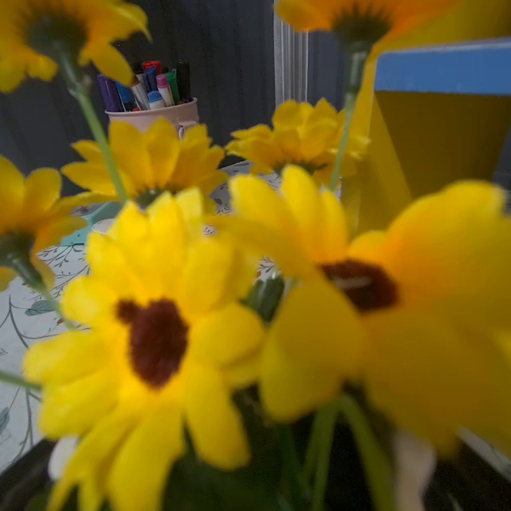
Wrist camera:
- Should the gripper move right or left so that it ends up farther from the sunflower located at (21,34)?
- right
- Going by the image alone, is the sunflower located at (21,34) on the right or the left of the blue board located at (498,70)?
- left
